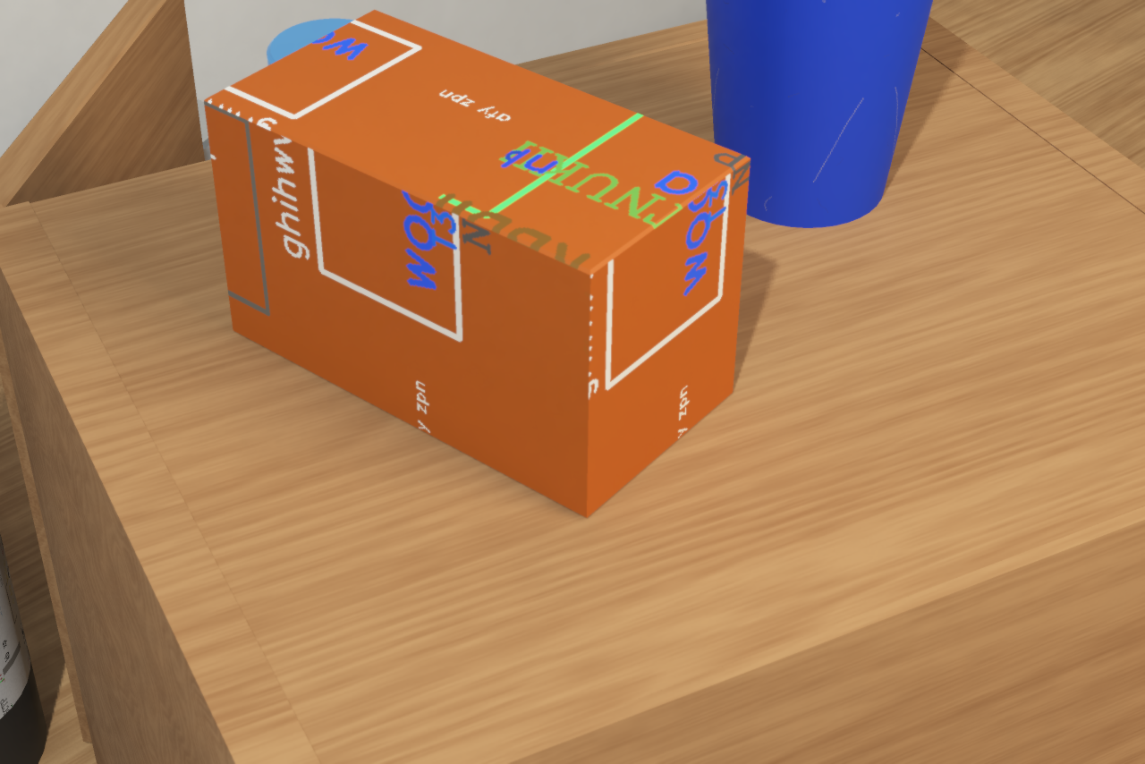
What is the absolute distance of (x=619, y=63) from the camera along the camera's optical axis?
0.675 m

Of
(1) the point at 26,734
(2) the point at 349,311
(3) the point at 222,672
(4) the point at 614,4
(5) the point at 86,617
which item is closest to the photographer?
(3) the point at 222,672

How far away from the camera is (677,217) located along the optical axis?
18.14 inches

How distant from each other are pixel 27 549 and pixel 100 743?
0.163 metres

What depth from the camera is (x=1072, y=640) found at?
1.656 ft

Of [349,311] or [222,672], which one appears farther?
[349,311]

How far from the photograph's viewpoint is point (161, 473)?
498 millimetres

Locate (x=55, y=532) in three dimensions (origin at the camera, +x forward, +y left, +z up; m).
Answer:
(0.646, 0.176, -0.051)

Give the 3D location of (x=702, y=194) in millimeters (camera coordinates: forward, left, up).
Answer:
(466, -32, 46)

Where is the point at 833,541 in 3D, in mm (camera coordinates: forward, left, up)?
(480, -66, -40)

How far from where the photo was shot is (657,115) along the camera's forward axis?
646 mm

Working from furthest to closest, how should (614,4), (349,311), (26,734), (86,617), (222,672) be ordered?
(614,4) > (26,734) > (86,617) > (349,311) > (222,672)

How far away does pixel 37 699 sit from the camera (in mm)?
748

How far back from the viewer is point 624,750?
1.442 feet

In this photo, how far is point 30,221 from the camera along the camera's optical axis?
0.591m

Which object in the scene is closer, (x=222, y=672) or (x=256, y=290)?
(x=222, y=672)

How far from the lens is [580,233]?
45.0cm

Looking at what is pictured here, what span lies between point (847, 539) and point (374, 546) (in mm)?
119

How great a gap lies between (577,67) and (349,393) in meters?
0.197

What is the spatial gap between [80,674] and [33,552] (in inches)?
6.10

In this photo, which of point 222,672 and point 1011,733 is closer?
point 222,672

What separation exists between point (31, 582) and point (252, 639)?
1.363 feet

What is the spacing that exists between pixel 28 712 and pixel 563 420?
35.8cm
